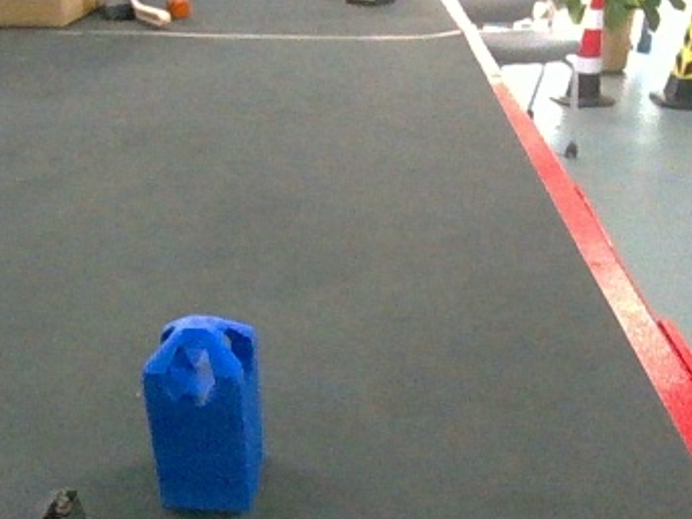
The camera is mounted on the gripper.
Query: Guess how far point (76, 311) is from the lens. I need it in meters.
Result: 0.573 m
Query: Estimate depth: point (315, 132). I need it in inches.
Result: 37.9 in
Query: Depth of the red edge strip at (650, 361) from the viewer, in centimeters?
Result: 52.4 cm
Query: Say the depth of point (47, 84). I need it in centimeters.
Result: 113.6 cm
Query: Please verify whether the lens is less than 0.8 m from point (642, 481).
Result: Yes
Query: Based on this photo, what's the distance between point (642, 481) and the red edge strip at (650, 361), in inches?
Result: 5.0 in
